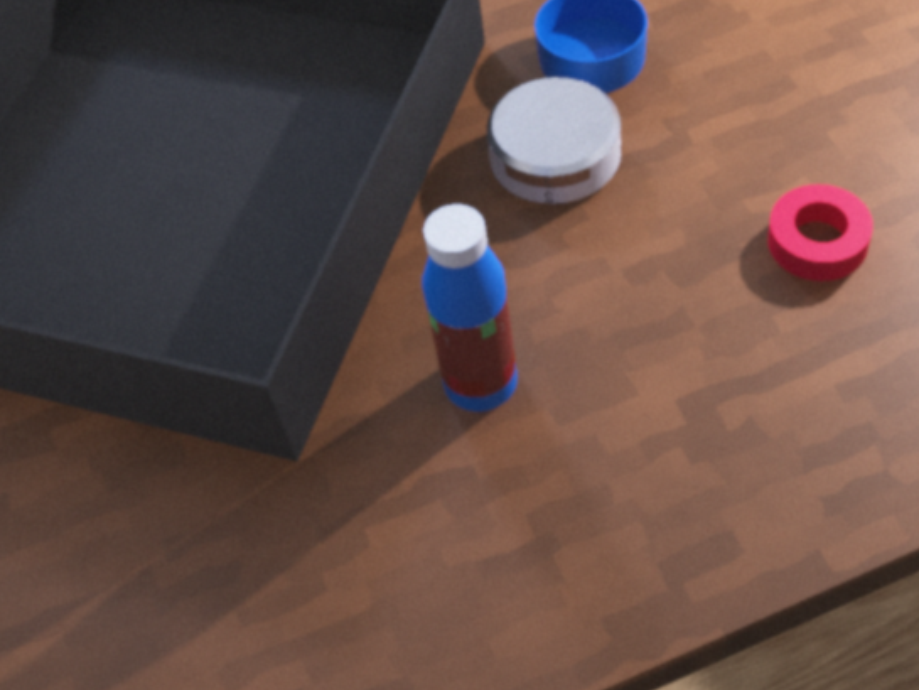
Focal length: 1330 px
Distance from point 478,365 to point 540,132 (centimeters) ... 18.6 cm
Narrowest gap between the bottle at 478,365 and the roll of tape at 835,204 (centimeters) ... 17.2 cm
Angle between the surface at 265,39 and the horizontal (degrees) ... 0°
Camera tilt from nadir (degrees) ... 35°
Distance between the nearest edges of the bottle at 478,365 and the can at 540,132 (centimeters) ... 11.2 cm
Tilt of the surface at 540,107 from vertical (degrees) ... 90°
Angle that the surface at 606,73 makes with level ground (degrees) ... 88°
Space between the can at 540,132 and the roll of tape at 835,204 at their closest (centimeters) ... 10.5 cm
